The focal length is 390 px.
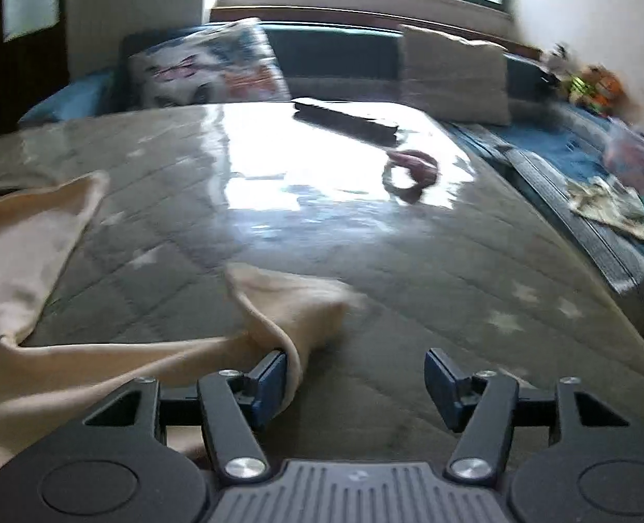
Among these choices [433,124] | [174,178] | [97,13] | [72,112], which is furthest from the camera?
[97,13]

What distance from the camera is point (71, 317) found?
0.728ft

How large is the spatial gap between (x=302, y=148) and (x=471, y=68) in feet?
5.369

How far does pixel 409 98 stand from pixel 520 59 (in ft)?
2.438

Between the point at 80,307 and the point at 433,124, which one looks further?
the point at 433,124

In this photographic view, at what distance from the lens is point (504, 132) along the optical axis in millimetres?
1514

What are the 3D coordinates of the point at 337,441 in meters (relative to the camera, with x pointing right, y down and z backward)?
(0.006, 0.082, -0.161)

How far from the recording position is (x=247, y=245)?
0.281m

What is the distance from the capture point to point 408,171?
36.6 cm

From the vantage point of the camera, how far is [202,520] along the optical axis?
0.147ft

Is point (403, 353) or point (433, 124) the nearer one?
point (403, 353)

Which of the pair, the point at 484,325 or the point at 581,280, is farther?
the point at 581,280

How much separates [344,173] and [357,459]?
0.278 m

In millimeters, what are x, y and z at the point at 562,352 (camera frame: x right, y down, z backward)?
(141, 55, -191)

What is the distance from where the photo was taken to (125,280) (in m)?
0.251

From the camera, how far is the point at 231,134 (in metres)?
0.473

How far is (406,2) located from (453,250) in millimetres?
2586

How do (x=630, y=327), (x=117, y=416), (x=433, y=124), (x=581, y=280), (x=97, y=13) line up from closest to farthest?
(x=117, y=416), (x=630, y=327), (x=581, y=280), (x=433, y=124), (x=97, y=13)

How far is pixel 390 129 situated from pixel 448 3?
8.121 feet

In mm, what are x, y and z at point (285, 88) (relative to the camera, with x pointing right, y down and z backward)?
(-187, -817, -1698)

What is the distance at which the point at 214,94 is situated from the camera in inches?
54.83

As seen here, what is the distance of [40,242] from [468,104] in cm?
183.8

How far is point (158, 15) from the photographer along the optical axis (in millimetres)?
1519
